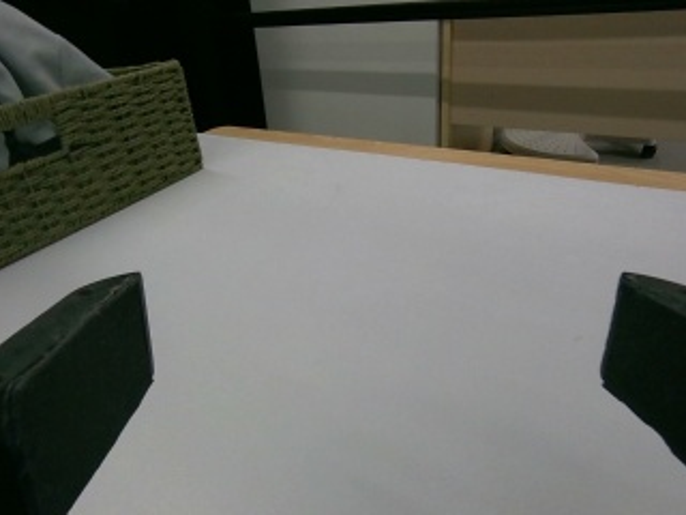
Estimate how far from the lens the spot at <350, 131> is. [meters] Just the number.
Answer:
1.77
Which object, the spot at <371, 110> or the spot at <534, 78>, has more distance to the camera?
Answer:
spot at <371, 110>
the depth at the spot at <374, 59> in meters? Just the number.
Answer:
1.59
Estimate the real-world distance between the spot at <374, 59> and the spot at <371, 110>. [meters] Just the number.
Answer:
0.17
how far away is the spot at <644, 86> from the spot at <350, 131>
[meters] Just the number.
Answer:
0.94
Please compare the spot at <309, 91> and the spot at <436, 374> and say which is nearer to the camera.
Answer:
spot at <436, 374>
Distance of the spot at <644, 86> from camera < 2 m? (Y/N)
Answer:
Y
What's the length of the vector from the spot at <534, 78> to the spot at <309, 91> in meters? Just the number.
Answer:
0.81
